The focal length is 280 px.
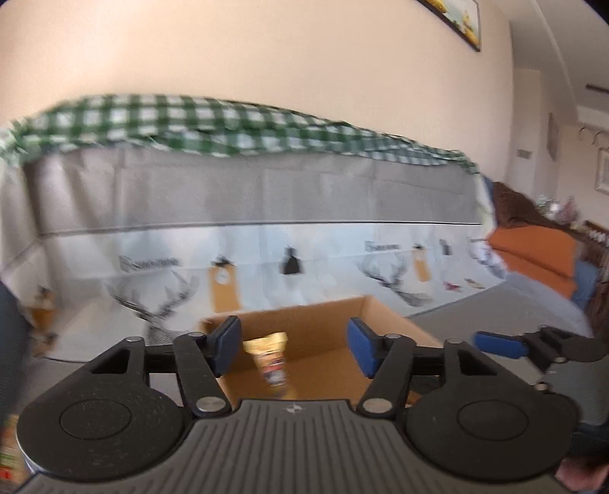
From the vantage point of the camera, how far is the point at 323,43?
0.714m

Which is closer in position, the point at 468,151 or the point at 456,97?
the point at 456,97

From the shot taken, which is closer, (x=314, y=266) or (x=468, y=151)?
(x=314, y=266)

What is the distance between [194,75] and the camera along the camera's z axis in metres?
0.586

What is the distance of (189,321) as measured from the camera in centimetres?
52.0

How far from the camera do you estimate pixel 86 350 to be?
1.172 ft

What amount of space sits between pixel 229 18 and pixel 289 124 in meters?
0.393

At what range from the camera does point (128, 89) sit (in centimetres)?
52.2

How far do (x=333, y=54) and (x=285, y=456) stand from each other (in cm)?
97.8

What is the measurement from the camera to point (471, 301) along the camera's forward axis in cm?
75.6

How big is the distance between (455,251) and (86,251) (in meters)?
1.148

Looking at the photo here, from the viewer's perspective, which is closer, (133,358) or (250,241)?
(133,358)

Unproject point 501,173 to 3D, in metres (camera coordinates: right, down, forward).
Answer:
(1.413, -0.558, 1.508)

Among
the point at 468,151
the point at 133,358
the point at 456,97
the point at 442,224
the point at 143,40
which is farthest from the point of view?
the point at 468,151

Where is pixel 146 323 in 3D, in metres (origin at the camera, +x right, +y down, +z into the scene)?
(-0.289, 0.135, 0.482)

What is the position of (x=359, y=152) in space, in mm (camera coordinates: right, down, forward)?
(178, -283, 740)

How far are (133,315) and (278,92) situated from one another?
66.9 centimetres

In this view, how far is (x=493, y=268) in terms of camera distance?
0.986m

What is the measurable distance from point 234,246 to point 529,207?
55.46 inches

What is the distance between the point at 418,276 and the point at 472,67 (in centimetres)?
131.5

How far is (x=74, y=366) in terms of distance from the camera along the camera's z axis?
1.041 feet

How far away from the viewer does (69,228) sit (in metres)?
0.412

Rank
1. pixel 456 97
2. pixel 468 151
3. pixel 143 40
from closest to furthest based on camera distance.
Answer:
pixel 143 40, pixel 456 97, pixel 468 151
